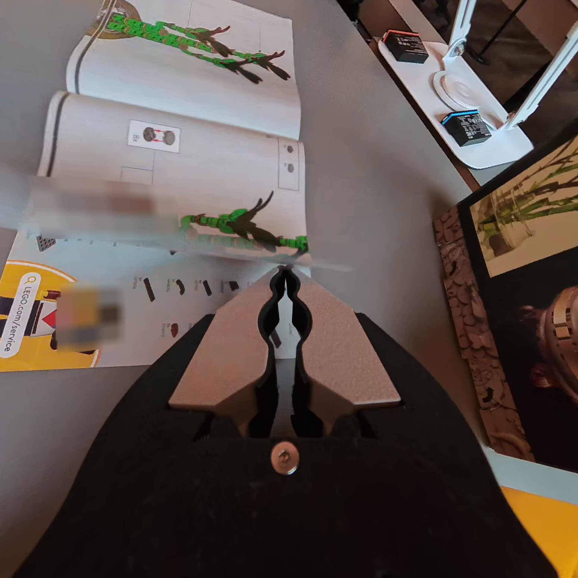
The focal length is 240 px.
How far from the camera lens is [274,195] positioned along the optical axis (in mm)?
195

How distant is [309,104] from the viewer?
0.807 feet

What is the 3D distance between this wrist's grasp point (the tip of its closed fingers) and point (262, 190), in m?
0.079

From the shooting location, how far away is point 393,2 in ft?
1.278

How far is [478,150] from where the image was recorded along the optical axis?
0.294 m

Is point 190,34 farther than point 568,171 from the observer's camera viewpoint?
Yes

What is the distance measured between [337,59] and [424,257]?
26.3 cm

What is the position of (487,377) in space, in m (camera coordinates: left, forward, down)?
(-0.141, 0.173, 0.063)

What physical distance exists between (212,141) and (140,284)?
129 mm

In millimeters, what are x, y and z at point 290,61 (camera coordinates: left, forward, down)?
(-2, 261, -245)

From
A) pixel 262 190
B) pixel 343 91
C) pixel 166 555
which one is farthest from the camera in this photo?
pixel 343 91

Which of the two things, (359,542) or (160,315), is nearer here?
(359,542)

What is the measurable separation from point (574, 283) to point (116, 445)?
21.6 centimetres

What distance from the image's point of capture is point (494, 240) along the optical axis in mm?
177

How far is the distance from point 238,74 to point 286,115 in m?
0.061

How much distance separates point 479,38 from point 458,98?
343.3 cm

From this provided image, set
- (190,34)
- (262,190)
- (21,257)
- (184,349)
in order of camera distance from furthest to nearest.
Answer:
(190,34), (262,190), (21,257), (184,349)

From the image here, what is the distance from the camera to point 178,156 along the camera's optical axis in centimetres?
18.3

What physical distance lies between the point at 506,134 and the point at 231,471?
1.569 ft

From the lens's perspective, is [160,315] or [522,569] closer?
[522,569]

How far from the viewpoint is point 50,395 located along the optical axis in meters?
0.118

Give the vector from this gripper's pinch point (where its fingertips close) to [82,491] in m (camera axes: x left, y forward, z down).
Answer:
(0.040, -0.104, 0.054)

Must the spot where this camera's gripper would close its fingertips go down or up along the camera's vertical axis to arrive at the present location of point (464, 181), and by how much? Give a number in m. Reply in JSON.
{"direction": "up", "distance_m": 0.107}

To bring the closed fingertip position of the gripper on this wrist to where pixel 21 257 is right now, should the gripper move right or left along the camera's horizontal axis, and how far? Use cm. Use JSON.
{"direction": "left", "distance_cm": 14.7}

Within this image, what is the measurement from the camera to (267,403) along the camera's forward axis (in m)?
0.141

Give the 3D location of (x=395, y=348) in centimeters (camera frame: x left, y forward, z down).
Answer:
(-3.5, 8.1, 2.0)

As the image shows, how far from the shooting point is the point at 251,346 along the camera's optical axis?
82 mm
